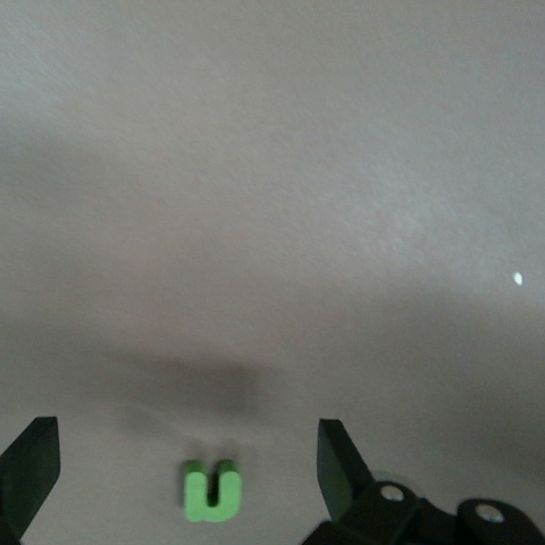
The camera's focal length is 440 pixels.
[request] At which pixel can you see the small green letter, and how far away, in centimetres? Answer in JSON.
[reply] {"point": [212, 491], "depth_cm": 18.8}
